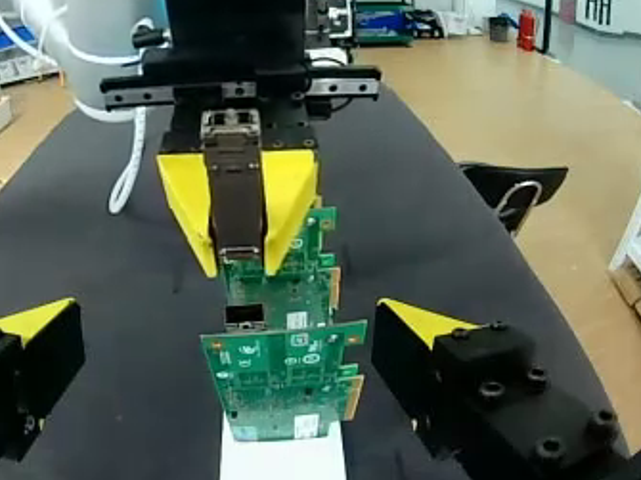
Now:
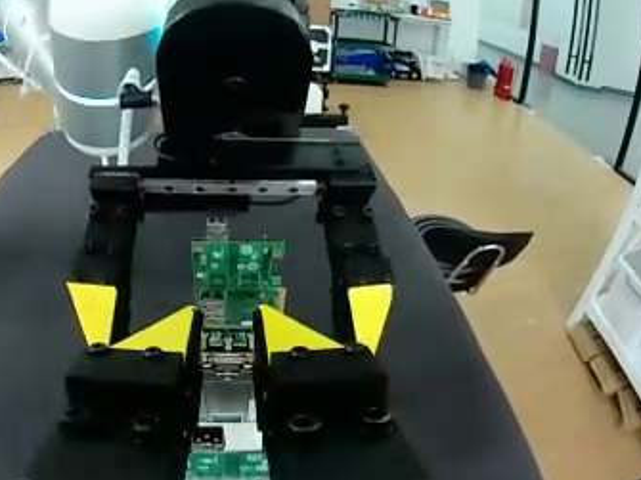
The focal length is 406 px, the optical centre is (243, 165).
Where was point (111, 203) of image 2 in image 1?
moved
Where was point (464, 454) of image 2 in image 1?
hidden
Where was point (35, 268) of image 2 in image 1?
[71, 226]
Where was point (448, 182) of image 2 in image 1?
[480, 134]
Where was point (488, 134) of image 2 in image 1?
[516, 85]
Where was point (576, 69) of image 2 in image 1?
[596, 14]
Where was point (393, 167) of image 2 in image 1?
[424, 123]
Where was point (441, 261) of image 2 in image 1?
[479, 202]
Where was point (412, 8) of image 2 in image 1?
out of view
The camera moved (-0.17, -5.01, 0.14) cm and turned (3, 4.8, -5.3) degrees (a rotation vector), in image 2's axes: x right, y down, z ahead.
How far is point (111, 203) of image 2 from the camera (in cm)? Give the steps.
Same point in image 1: it moved, so can't triangulate
Depth by eye ≈ 14.7 cm
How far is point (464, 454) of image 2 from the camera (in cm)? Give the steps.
Same point in image 1: hidden, so can't triangulate
Depth by eye ≈ 23.2 cm
